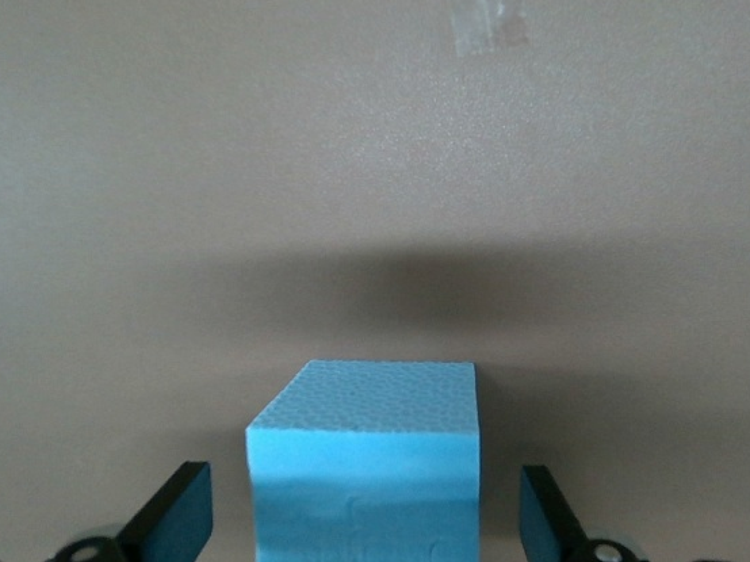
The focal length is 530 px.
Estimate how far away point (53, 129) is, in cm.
17.4
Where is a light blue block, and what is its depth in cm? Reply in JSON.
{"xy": [364, 452], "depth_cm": 12.5}
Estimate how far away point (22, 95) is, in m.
0.173
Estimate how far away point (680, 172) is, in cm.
15.9
